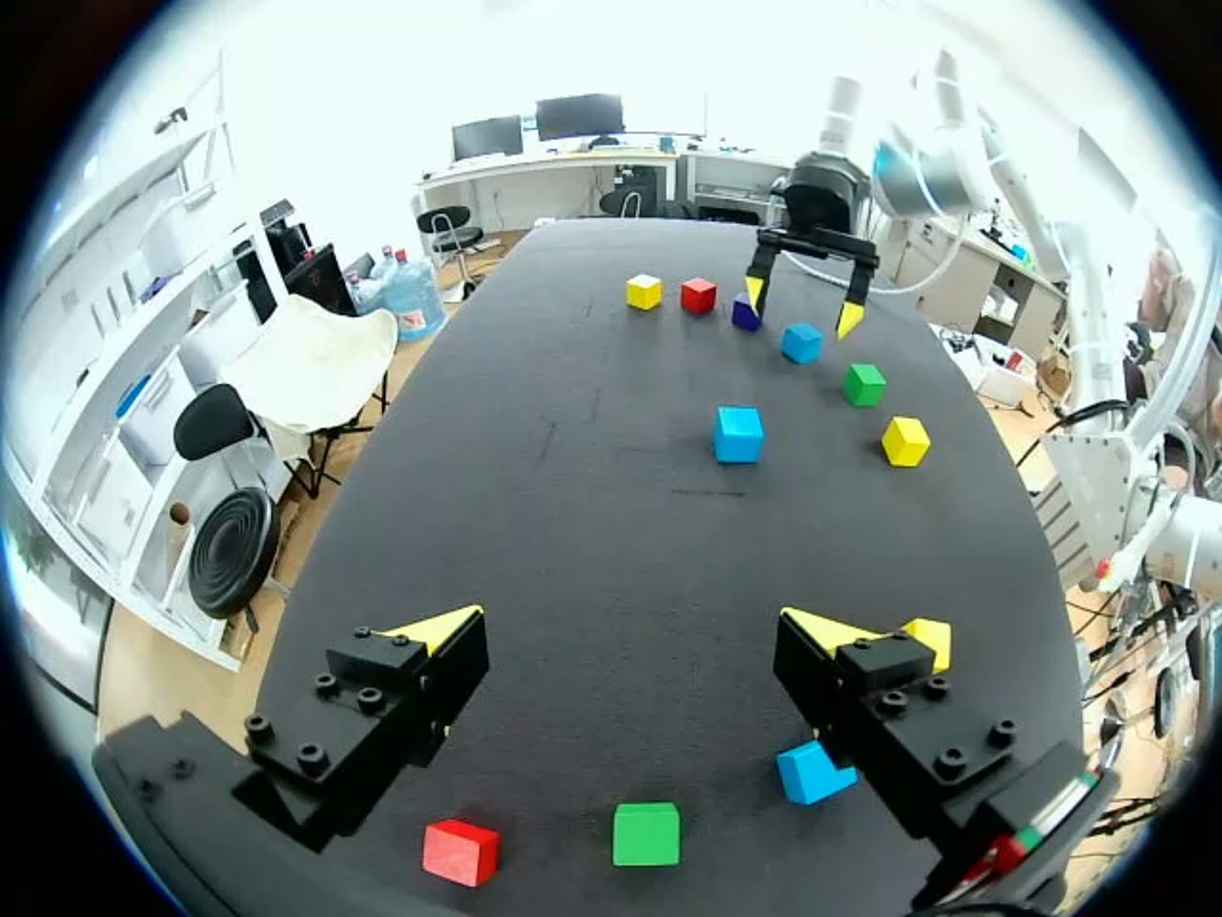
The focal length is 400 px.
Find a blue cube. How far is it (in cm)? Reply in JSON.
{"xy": [739, 430], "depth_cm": 28.3}
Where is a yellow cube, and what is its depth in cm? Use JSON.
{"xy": [905, 440], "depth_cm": 27.5}
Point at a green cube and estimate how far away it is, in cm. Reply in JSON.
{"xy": [863, 383], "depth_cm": 32.2}
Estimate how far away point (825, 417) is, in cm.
33.4
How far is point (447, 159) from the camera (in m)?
2.238
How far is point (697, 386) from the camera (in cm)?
36.0
